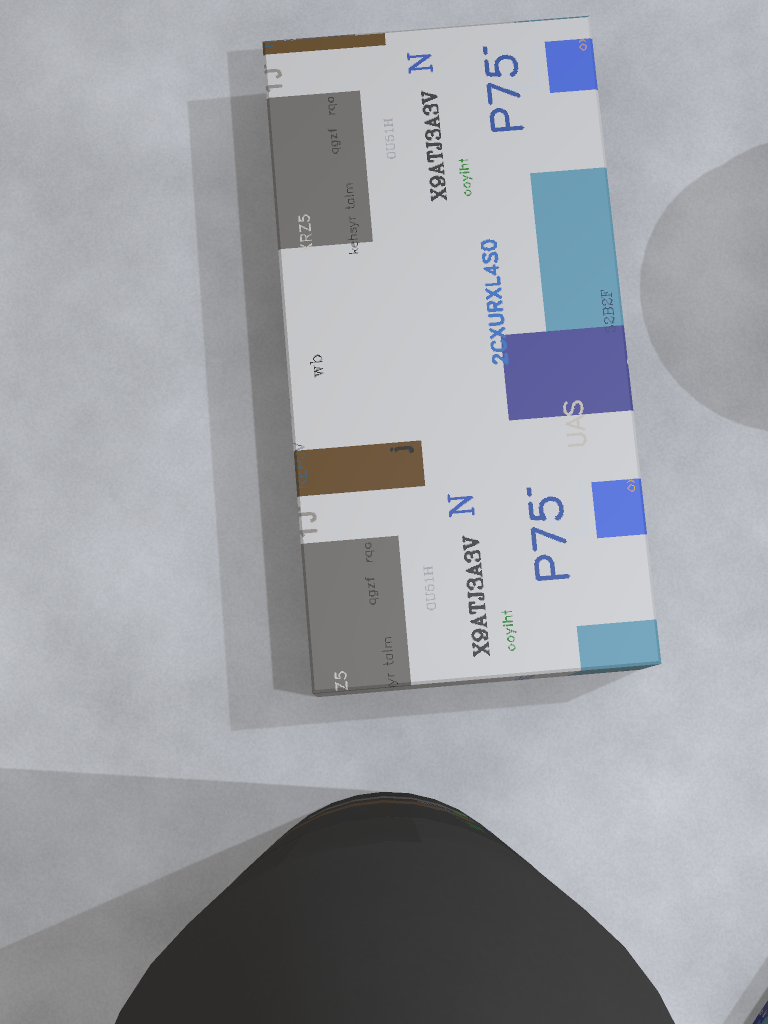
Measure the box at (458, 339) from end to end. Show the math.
True size ≈ 19.0 cm
Edge pixels: (432, 28), (487, 682)
Size in the image = √((487 - 432)² + (682 - 28)²) = 656 px
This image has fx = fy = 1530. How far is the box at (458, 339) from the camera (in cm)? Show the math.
Depth = focal length · true size / size in the image = 1530 · 19.0 / 656 = 44.3 cm
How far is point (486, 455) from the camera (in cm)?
42.8
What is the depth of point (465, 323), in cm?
43.4
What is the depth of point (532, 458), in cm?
42.8
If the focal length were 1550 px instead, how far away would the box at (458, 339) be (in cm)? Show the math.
Depth = focal length · true size / size in the image = 1550 · 19.0 / 656 = 44.9 cm
